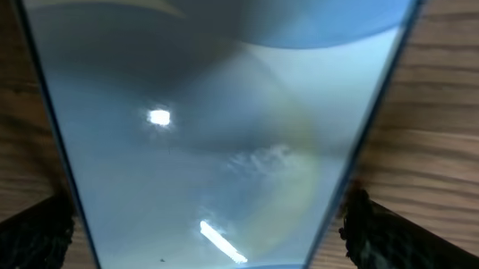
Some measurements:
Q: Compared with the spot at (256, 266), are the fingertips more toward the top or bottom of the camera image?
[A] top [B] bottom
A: [A] top
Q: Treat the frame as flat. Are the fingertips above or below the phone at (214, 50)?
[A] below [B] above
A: [A] below
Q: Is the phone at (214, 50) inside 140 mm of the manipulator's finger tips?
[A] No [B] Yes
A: [B] Yes
